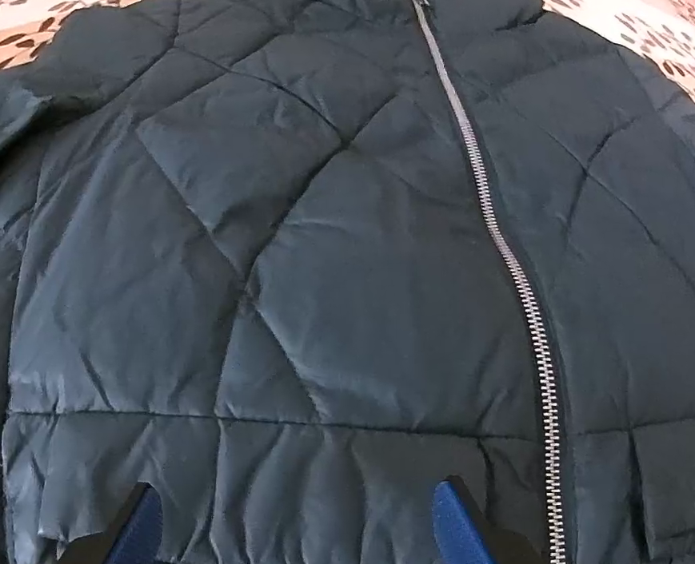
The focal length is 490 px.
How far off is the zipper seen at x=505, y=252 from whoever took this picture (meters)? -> That's 0.214 m.
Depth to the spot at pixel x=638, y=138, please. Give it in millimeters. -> Somewhere near 285 mm.
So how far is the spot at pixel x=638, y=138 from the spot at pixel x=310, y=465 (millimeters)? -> It comes to 302 mm.
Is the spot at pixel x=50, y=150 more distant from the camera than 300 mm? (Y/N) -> N
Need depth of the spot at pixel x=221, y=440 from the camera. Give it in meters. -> Close to 0.143 m.
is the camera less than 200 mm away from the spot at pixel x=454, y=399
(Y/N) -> Y
